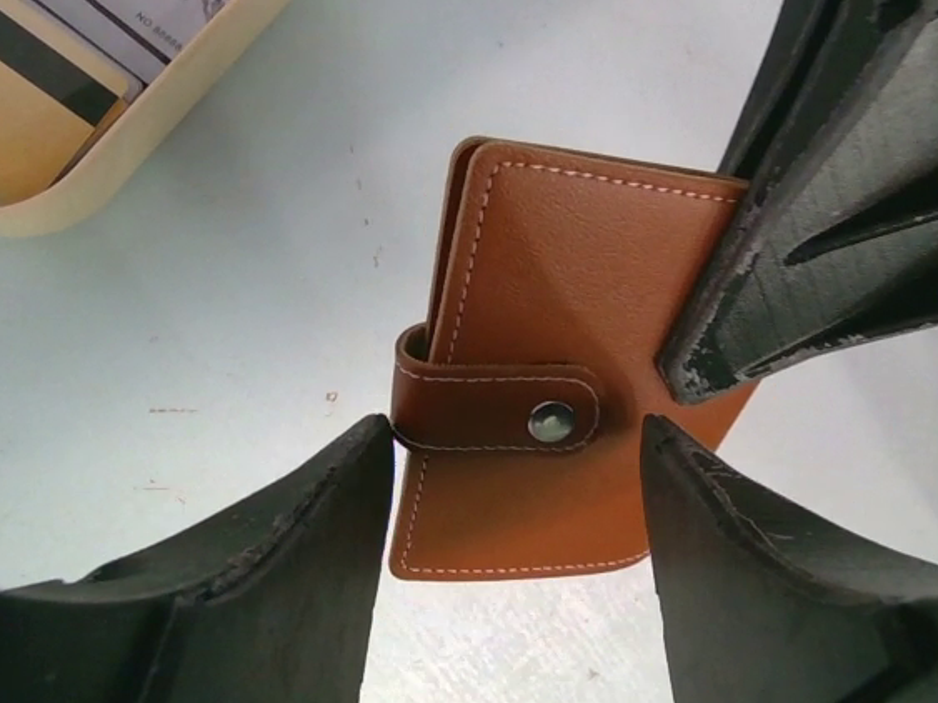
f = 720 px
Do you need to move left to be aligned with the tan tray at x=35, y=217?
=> Yes.
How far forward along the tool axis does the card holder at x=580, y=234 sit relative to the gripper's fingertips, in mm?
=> 16
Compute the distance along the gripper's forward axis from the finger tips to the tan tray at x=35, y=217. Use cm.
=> 9.5
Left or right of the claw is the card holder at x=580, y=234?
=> right
